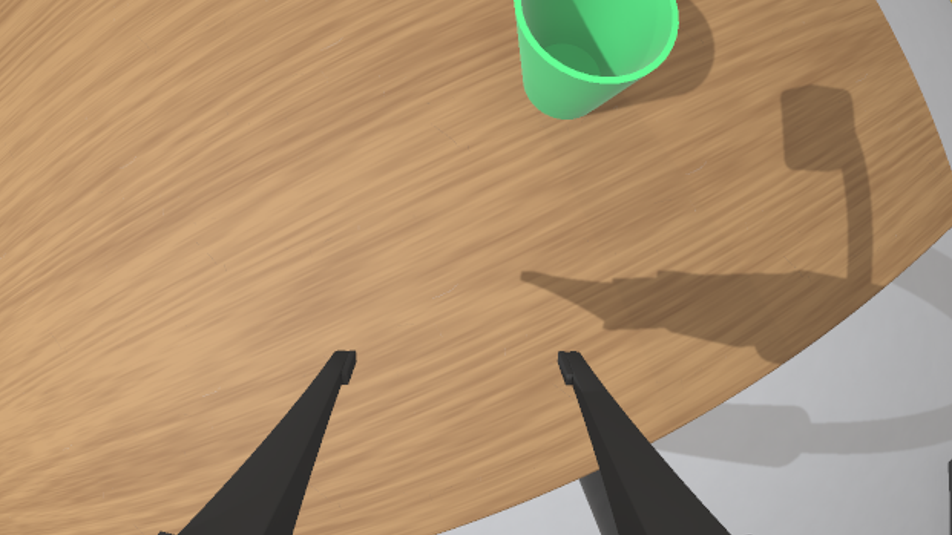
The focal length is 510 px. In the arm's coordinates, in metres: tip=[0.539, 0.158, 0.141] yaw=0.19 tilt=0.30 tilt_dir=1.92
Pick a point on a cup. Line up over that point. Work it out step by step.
Cup: pixel (590, 23)
Going straight down, the gripper lands at: (468, 311)
Offset right in the picture ≈ 0.070 m
Offset up in the picture ≈ 0.164 m
Picture right, in the arm's axes = (cos(yaw), sin(yaw)) = (cos(0.19), sin(0.19)) = (0.982, 0.189)
Picture up, in the arm's axes = (-sin(yaw), cos(yaw)) = (-0.189, 0.982)
Move = offset right * picture right + offset up * picture up = 0.070 * (0.982, 0.189) + 0.164 * (-0.189, 0.982) = (0.038, 0.174) m
New position = tip + move = (0.539, 0.158) + (0.038, 0.174) = (0.577, 0.332) m
Distance to move = sqrt(0.038^2 + 0.174^2) = 0.178 m
Lined up to begin with (within 0.02 m)? 0.178 >= 0.02, so no
